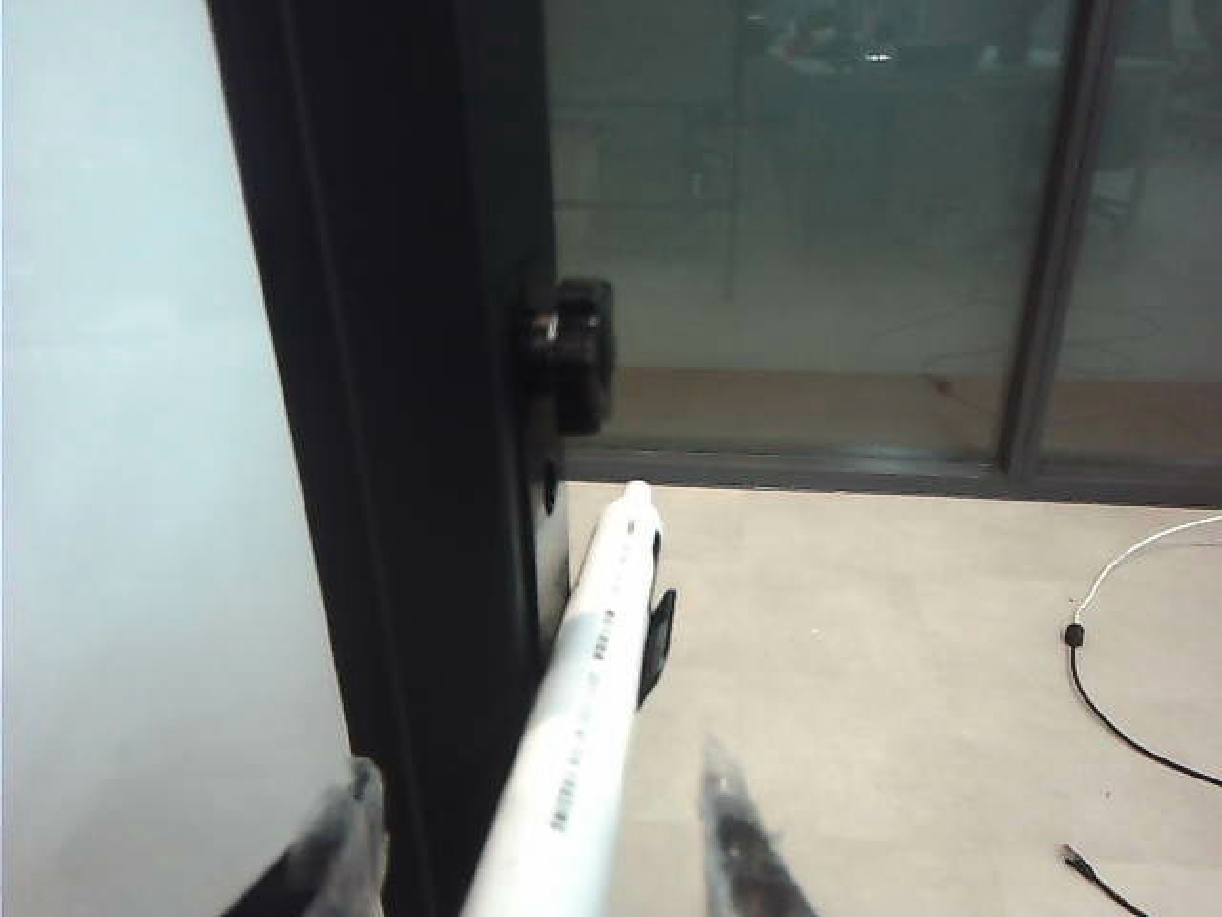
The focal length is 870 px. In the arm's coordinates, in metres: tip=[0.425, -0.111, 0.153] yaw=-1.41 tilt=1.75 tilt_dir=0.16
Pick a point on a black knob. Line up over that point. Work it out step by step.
Black knob: at (569, 344)
Going straight down, the gripper lands at: (542, 842)
Gap right in the image ≈ 0.001 m
Gap up in the image ≈ 0.036 m
Image right, in the arm's axes = (cos(yaw), sin(yaw)) = (cos(-1.41), sin(-1.41)) = (0.160, -0.987)
Image up, in the arm's axes = (-sin(yaw), cos(yaw)) = (0.987, 0.160)
Move = gap right · image right + gap up · image up = 0.001 · (0.160, -0.987) + 0.036 · (0.987, 0.160) = (0.036, 0.005) m
Target = tip + move = (0.425, -0.111) + (0.036, 0.005) = (0.461, -0.106) m
Distance to move = √(0.036² + 0.005²) = 0.036 m
Lined up before the move (within 0.02 m)? 0.036 ≥ 0.02, so no
